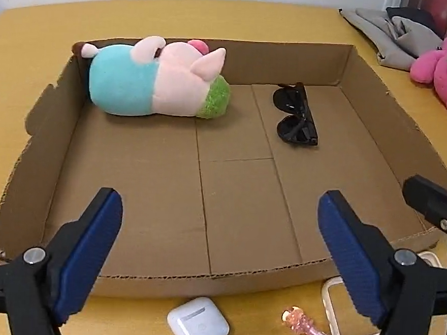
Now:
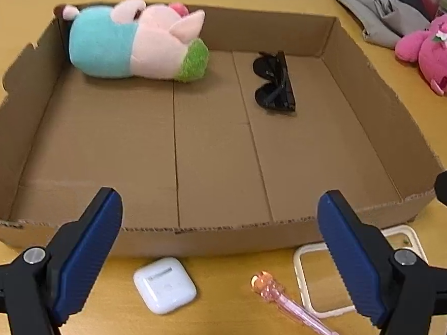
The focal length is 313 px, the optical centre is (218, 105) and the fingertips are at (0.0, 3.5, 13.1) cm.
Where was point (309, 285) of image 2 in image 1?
[337, 317]
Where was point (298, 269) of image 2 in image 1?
[327, 301]
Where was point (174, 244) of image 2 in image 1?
[206, 284]
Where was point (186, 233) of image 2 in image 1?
[221, 277]
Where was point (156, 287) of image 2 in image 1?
[189, 326]
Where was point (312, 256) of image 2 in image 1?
[338, 287]
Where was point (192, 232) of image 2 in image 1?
[228, 277]
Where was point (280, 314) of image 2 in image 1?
out of view
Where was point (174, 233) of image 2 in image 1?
[210, 278]
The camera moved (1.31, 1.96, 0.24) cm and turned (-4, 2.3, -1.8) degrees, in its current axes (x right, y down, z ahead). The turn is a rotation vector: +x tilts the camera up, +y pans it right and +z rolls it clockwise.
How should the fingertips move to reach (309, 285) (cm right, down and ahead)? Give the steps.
In image 1: (337, 317)
Lens distortion: too large to triangulate
Depth ≈ 24.6 cm
Right of the camera ≈ 8.4 cm
Down from the camera ≈ 16.7 cm
From the fingertips = (right, down, depth) - fingertips = (8.4, 16.7, 24.6) - (0.0, 3.5, 13.1) = (8.4, 13.2, 11.5) cm
Would the fingertips close on that exact spot? no
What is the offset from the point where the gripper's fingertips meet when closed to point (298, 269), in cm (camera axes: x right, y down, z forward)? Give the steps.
In image 1: (327, 301)
Lens distortion: too large to triangulate
Depth ≈ 25.4 cm
Right of the camera ≈ 7.5 cm
Down from the camera ≈ 15.1 cm
From the fingertips = (right, down, depth) - fingertips = (7.5, 15.1, 25.4) - (0.0, 3.5, 13.1) = (7.5, 11.6, 12.3) cm
Would the fingertips close on that exact spot? no
